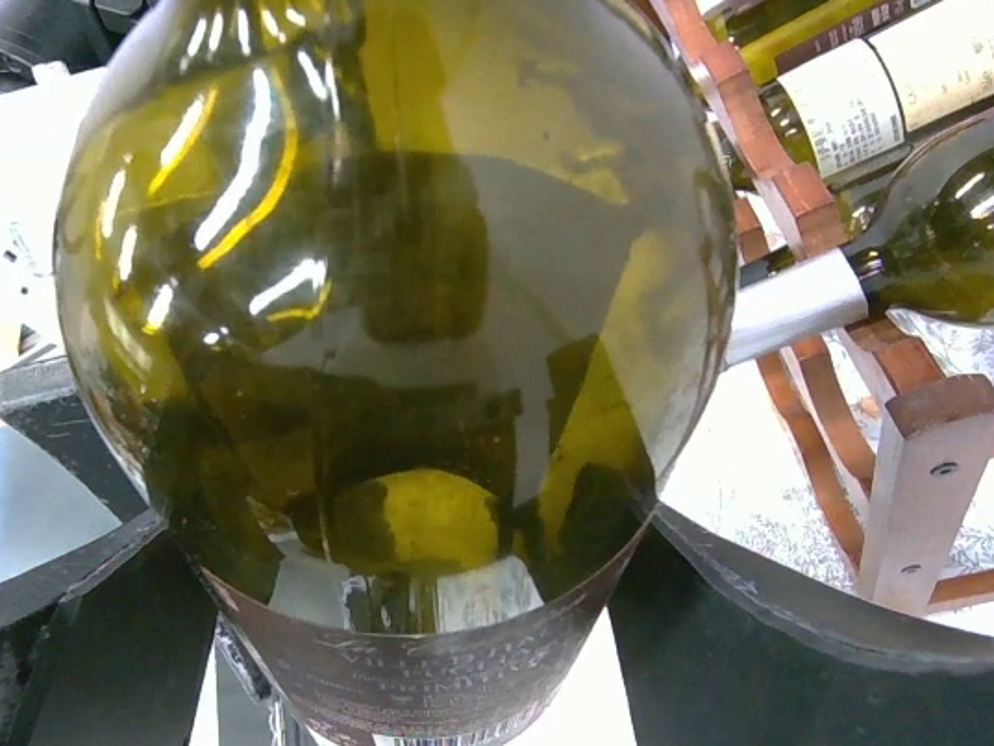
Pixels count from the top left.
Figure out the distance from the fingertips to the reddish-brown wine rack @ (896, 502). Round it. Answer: 0.22 m
